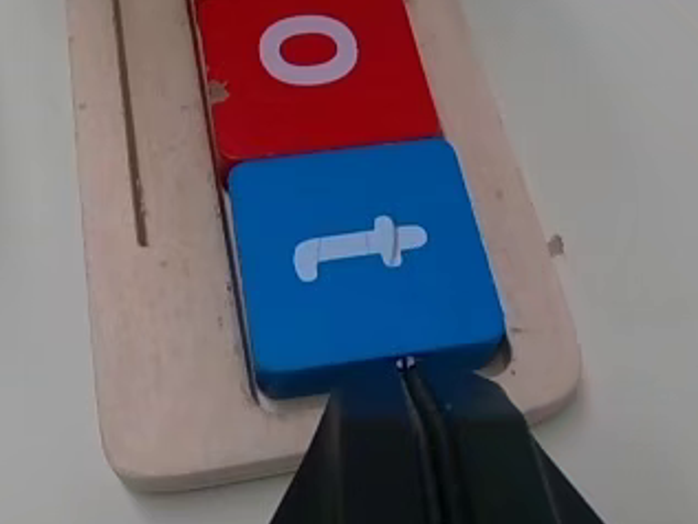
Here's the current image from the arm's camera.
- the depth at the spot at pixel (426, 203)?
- 0.116 m
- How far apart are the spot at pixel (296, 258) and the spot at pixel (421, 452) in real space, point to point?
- 0.043 m
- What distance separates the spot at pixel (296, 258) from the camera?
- 0.110 m
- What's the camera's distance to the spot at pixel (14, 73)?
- 0.138 m
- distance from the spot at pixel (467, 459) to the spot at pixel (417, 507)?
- 0.006 m
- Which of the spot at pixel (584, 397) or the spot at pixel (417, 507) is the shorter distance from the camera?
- The spot at pixel (417, 507)
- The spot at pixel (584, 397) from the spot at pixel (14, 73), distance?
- 0.100 m
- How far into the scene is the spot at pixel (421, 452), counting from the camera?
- 0.073 m
